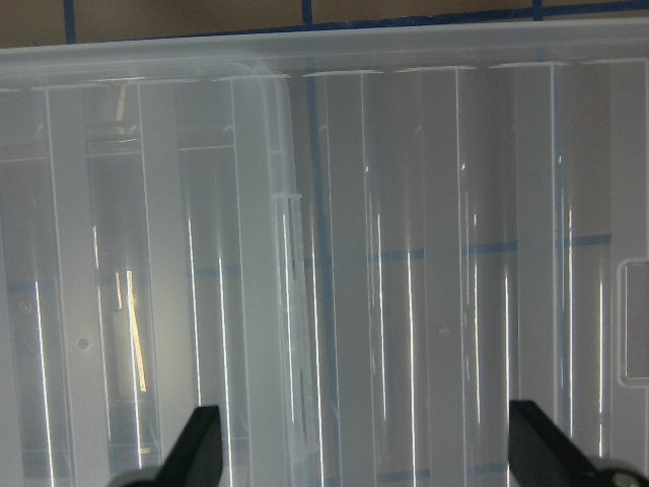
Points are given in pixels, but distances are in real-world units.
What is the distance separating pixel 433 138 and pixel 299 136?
0.138 metres

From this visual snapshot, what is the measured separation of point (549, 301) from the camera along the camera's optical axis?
50.0 cm

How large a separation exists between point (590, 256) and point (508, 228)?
9.3cm

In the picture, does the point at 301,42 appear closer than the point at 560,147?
Yes

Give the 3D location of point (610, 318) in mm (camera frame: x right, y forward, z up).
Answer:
(303, 502, -80)

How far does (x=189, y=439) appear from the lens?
12.4 centimetres

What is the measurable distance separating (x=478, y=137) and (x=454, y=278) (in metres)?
0.148

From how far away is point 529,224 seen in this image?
49.5cm

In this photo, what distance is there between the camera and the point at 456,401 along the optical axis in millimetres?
506

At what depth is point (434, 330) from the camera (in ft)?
1.643

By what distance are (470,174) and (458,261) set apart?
0.092 m

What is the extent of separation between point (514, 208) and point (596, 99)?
0.458 ft

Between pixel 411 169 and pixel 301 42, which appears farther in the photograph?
pixel 411 169

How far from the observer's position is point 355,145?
0.487 meters

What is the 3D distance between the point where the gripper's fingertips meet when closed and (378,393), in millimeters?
362

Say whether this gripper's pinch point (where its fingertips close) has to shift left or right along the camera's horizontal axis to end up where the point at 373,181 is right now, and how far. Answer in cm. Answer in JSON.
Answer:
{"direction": "right", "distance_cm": 3.7}

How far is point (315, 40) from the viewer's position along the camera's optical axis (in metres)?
0.307

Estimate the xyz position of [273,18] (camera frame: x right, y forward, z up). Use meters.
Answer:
(-0.054, 0.474, 0.226)

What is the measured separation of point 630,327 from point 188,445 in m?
0.527

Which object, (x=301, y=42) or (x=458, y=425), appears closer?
(x=301, y=42)

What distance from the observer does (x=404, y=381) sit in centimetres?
50.4

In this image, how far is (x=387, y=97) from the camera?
0.484 m

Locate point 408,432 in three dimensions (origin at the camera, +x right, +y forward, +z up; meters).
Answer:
(0.088, 0.508, -0.204)

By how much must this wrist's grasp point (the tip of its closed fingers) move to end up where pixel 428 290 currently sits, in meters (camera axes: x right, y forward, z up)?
(0.096, 0.338, 0.008)

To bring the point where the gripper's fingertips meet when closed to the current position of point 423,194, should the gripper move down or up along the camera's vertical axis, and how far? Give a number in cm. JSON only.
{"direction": "up", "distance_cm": 10.9}
